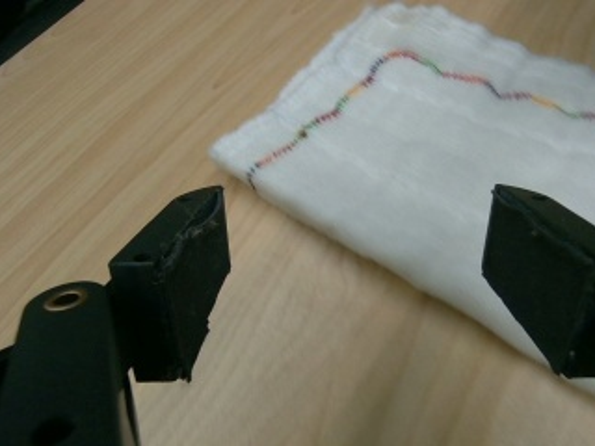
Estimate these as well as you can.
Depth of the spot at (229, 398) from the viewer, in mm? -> 158
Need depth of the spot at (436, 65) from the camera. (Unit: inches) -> 8.3
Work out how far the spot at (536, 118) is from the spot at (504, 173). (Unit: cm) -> 3.6
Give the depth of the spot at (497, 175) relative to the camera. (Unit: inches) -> 6.7
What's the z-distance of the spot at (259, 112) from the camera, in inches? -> 9.1
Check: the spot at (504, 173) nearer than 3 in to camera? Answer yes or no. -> no
